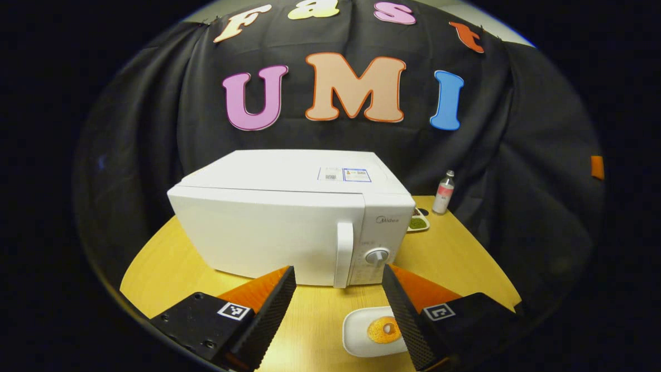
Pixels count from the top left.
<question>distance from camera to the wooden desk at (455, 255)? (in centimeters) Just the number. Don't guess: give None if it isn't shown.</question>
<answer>36.9</answer>
